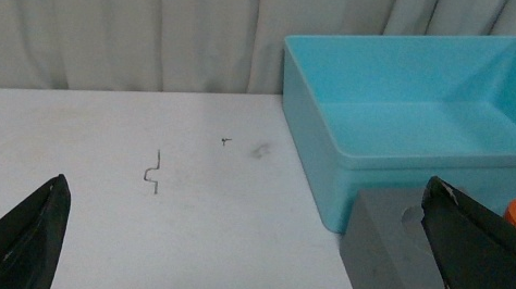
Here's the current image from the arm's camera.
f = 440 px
Give me the side offset to the blue box seen at [329, 149], measured from the fingertips. [m] No need to be exact.
Answer:
Roughly 0.11 m to the right.
How far does the arm still need to advance before the fingertips are even with the blue box seen at [329, 149]? [m] No need to be exact.
Answer:
0.23 m or so.
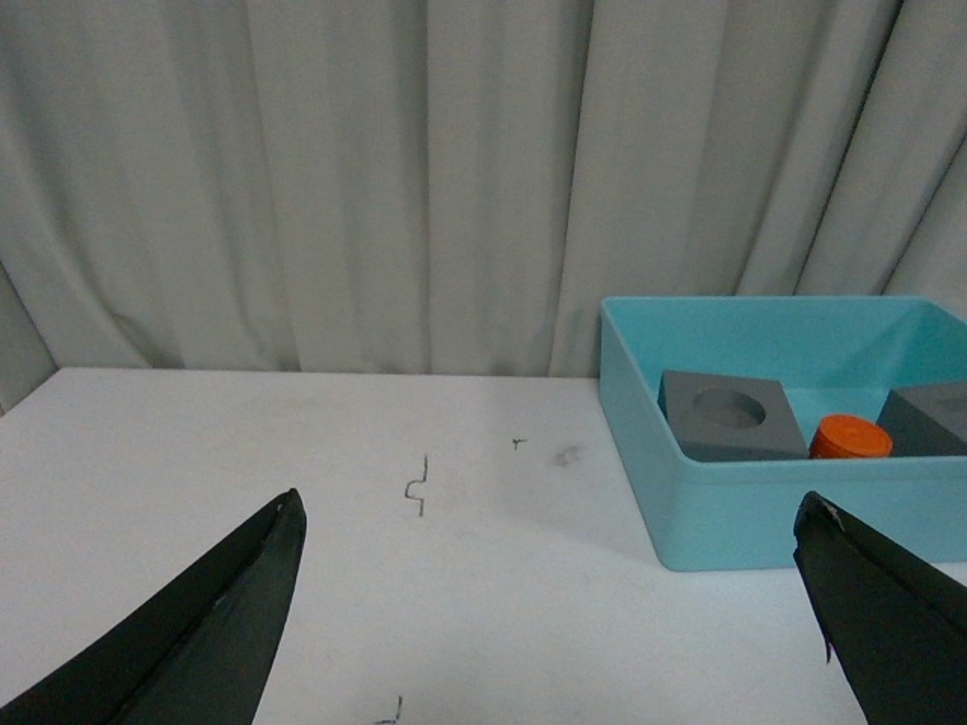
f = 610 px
Give me the side offset to the box seen at [726, 521], measured from the fingertips. [m] No need to be exact.
Answer:
Roughly 0.15 m to the right.
How far does the arm still need to advance before the fingertips are even with the box seen at [726, 521]? [m] No need to be exact.
Answer:
0.20 m or so.
